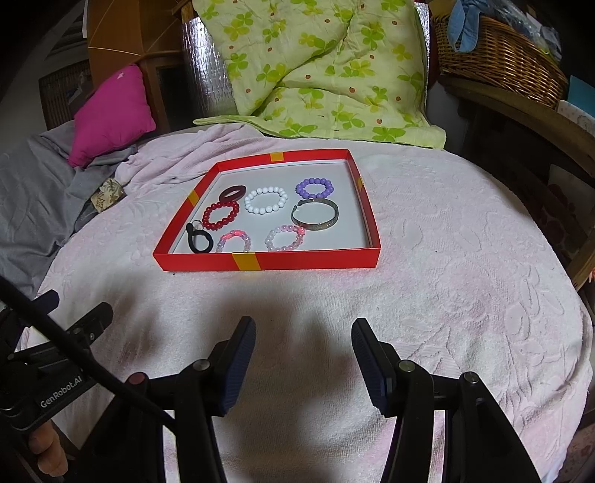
**Question:** Give a pixel on a shallow red box, and its distance along the optical axis in inches. Not visible? Then just say 'n/a'.
**Answer:** (305, 259), 9.1 inches

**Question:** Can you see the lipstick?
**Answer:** No

**Question:** Pixel (193, 339) — depth? Use a full sentence.
**Answer:** The depth at pixel (193, 339) is 7.8 inches.

**Question:** Along the viewing direction, how far away is pixel (302, 259)? Use a full sentence.
**Answer:** Pixel (302, 259) is at a depth of 9.1 inches.

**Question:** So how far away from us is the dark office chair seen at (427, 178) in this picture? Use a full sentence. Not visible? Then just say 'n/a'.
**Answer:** n/a

